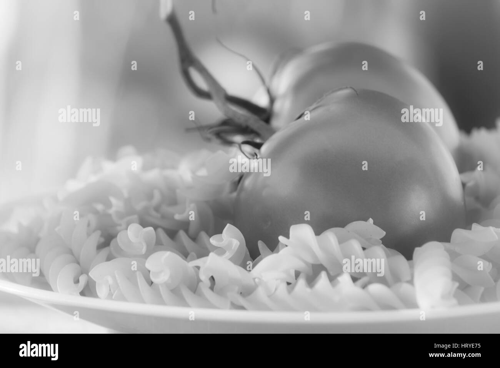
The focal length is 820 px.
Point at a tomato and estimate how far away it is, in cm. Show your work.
Pixel: (342, 181)
Edge pixels: (242, 179), (456, 171)
Size in the image = √((456 - 242)² + (179 - 171)²) = 214 px
Physical size ≈ 6.8 cm
Depth = focal length · physical size / size in the image = 820 · 6.8 / 214 = 26.1 cm
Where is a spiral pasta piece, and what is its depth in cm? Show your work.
Pixel: (433, 276)
Edge pixels: (428, 242), (438, 306)
Size in the image = √((438 - 428)² + (306 - 242)²) = 65 px
Physical size ≈ 1.8 cm
Depth = focal length · physical size / size in the image = 820 · 1.8 / 65 = 22.7 cm
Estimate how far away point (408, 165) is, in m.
0.257
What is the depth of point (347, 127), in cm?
26.2
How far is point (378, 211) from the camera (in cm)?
25.3
